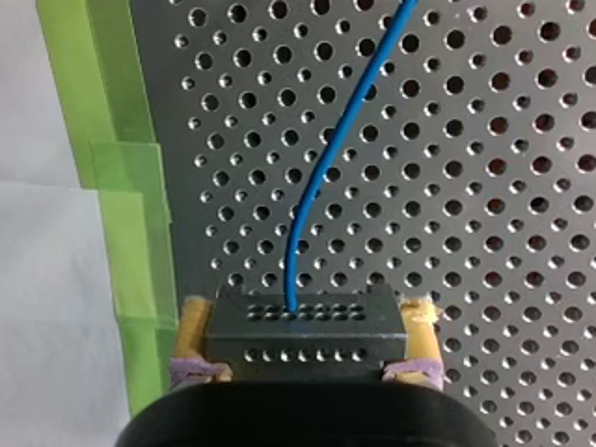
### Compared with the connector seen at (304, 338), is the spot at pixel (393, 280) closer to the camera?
no

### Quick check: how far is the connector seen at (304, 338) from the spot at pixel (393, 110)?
19.3 cm

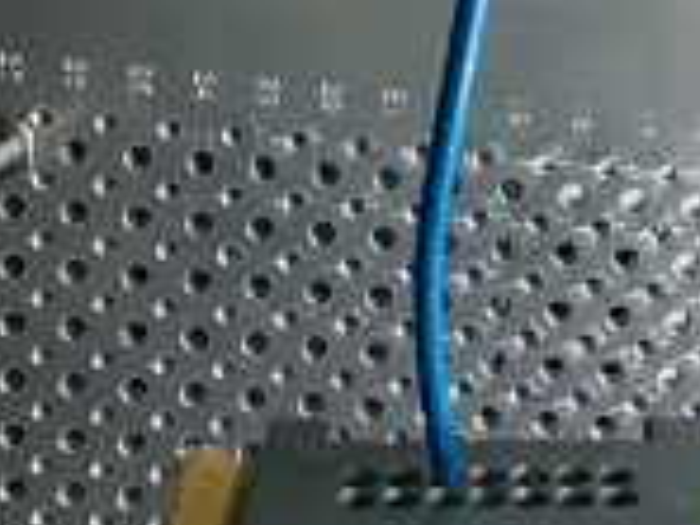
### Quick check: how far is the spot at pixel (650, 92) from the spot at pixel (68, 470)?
23.6 cm

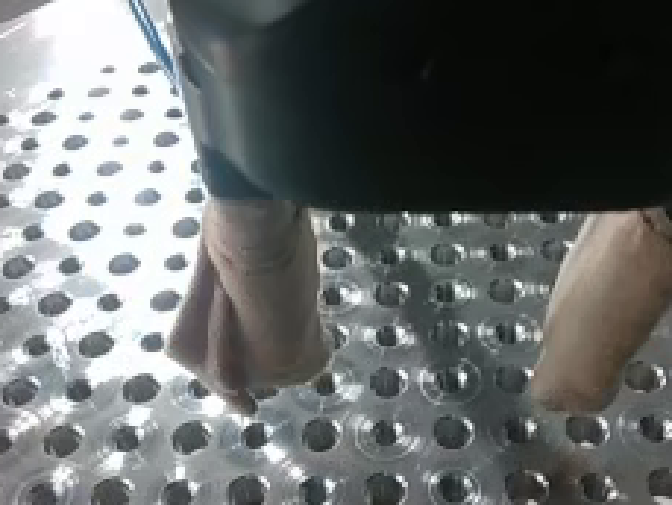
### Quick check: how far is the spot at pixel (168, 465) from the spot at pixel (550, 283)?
10.0 cm

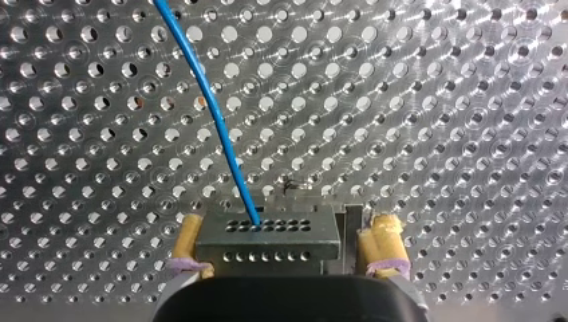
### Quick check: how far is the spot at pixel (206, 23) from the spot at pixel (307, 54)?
6.2 cm

